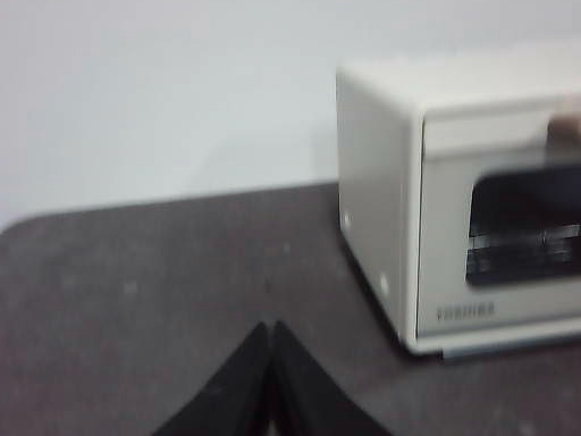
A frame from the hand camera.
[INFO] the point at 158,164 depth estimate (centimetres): 74
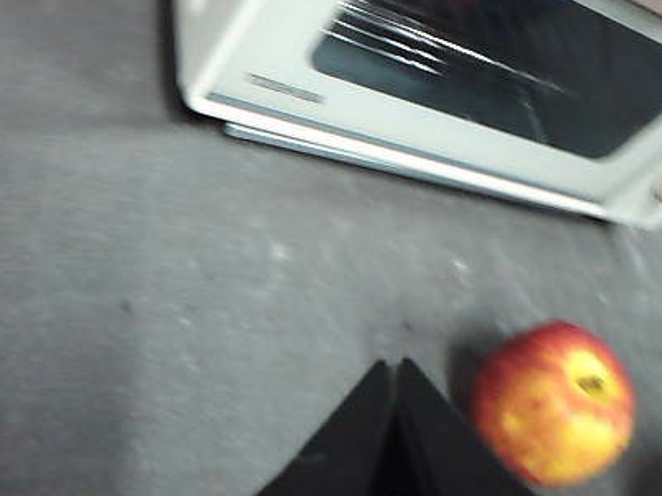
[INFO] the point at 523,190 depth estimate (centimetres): 47
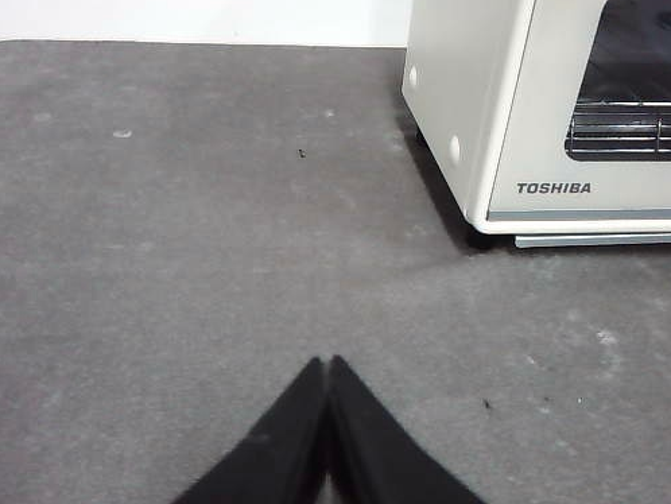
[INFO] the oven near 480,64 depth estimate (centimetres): 32
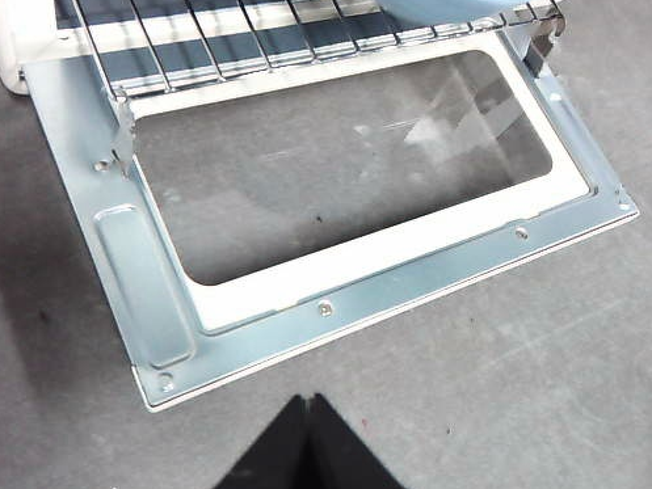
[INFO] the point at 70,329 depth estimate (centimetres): 27
